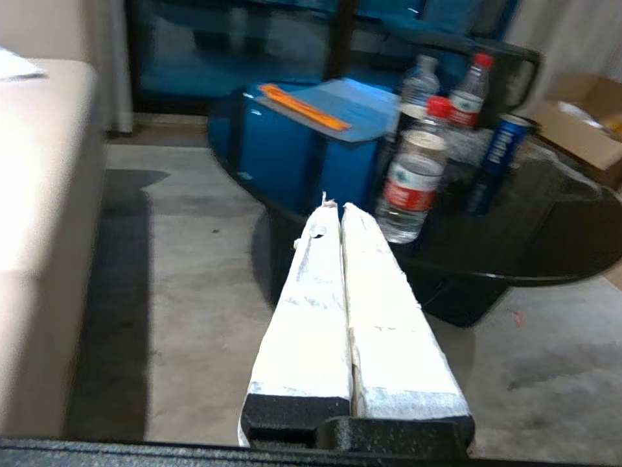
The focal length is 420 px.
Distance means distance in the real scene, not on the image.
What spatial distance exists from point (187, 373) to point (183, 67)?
1506mm

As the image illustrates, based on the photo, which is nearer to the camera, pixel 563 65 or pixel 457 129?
pixel 457 129

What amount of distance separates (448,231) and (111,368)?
0.72 meters

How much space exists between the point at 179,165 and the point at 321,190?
1.03 meters

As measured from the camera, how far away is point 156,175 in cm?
151.4

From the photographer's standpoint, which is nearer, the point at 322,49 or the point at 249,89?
the point at 249,89

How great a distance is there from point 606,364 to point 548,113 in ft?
4.74

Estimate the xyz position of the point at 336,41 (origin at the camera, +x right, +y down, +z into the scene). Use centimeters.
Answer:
(11.9, -92.4, 204.5)

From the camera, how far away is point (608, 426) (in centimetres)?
95.2

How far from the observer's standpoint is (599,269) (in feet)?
2.24

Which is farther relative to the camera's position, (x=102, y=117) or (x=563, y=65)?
(x=563, y=65)

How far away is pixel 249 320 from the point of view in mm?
1031

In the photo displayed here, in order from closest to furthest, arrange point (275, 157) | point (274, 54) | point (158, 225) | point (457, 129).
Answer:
point (275, 157) < point (457, 129) < point (158, 225) < point (274, 54)

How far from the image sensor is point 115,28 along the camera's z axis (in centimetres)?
148.9

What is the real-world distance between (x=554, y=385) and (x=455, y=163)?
59.0cm

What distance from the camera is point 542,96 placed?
2204mm

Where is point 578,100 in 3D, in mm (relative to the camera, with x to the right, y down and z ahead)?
(1437, -711, 2301)

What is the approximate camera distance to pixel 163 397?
0.83m

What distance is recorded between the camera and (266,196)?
2.243 feet

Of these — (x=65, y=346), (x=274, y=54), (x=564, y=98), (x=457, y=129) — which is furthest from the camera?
(x=564, y=98)

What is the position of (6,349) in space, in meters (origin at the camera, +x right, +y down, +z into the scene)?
(-0.297, 0.113, 0.394)

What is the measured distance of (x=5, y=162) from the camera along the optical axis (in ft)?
2.06

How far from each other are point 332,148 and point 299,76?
1357mm
